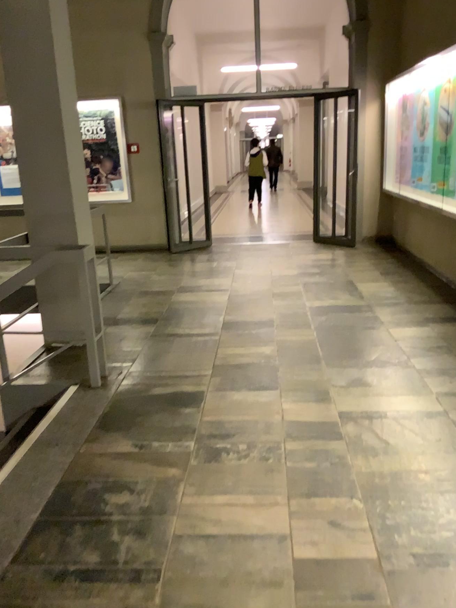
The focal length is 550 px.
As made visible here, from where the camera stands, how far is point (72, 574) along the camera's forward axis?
195 cm

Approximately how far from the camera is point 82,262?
3527 millimetres

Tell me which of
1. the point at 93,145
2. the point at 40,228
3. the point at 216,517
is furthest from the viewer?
the point at 93,145

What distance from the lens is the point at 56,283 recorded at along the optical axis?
3843mm

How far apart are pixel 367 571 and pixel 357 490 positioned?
48 cm

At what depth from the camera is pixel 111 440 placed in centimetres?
287

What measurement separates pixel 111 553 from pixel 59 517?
1.16 ft

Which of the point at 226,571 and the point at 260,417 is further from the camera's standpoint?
the point at 260,417

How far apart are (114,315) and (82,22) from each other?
7.80 feet

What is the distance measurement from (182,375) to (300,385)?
79 cm

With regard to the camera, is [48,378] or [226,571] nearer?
[226,571]

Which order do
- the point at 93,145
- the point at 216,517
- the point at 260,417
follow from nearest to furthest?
1. the point at 216,517
2. the point at 260,417
3. the point at 93,145

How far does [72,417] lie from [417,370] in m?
2.18

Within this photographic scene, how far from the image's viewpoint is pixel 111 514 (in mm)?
2274

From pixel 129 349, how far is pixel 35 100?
6.17 ft

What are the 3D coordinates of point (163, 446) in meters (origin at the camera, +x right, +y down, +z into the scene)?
(-0.32, 0.72, 2.79)

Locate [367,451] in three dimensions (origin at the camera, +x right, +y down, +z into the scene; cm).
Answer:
(67, 71, 264)

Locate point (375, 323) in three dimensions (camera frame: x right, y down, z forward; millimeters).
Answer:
(1214, 157, 4530)

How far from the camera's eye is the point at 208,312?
16.1ft

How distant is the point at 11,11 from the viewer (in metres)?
3.74

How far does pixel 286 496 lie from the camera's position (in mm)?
2328

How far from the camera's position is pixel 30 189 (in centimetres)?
401

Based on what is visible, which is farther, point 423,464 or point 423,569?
point 423,464
